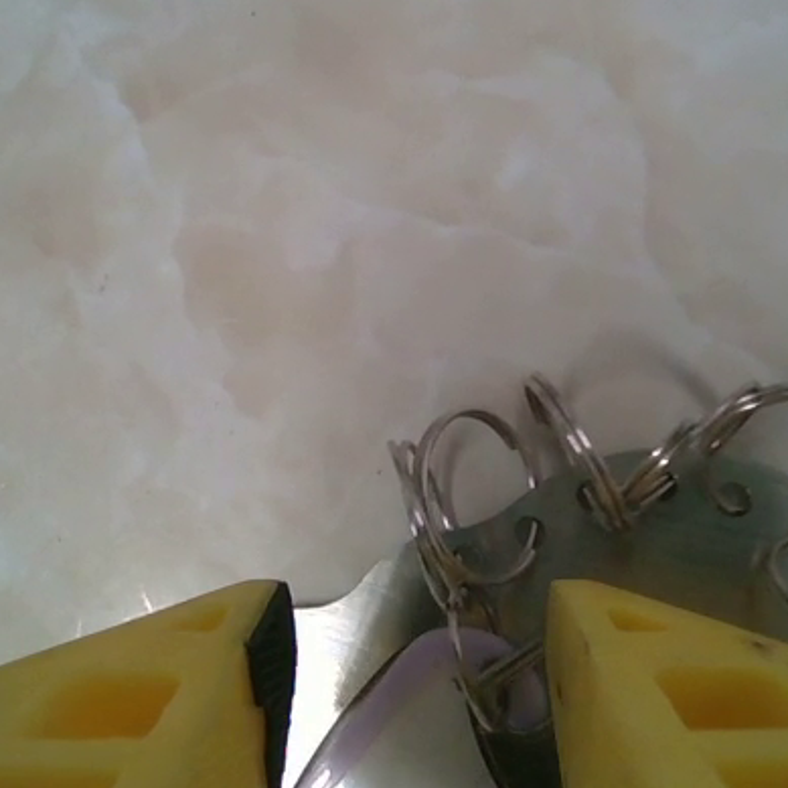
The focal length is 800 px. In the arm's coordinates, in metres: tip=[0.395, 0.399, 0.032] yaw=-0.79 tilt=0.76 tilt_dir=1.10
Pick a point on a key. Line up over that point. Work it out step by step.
Key: pixel (404, 742)
Going straight down, the gripper lands at: (452, 607)
Error right in the picture ~ -0.008 m
Error up in the picture ~ -0.018 m
Picture right, in the arm's axes = (cos(yaw), sin(yaw)) = (cos(-0.79), sin(-0.79)) = (0.704, -0.710)
Picture up, in the arm's axes = (-sin(yaw), cos(yaw)) = (0.710, 0.704)
Move = error right * picture right + error up * picture up = -0.008 * (0.704, -0.710) + (-0.018) * (0.710, 0.704) = (-0.018, -0.007) m
Goal = tip + move = (0.395, 0.399) + (-0.018, -0.007) = (0.377, 0.392) m
Distance to move = sqrt((-0.018)**2 + (-0.007)**2) = 0.019 m
Lined up already (within 0.02 m)? 0.019 < 0.02, so yes
